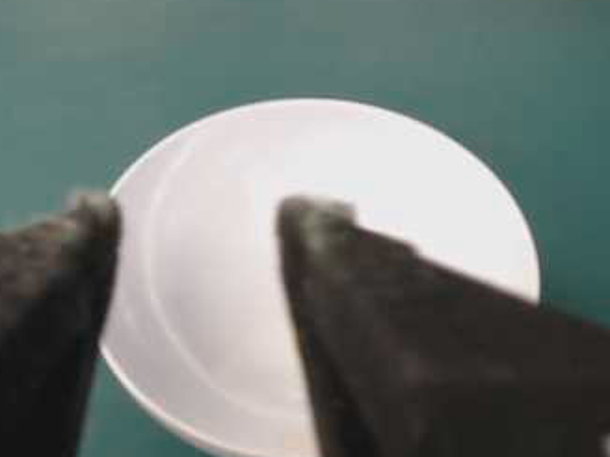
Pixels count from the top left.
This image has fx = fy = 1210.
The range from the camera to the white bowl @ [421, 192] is 44.5 cm.
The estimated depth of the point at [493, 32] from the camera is 57.4 cm.
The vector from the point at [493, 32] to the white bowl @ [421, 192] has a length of 15.8 cm.
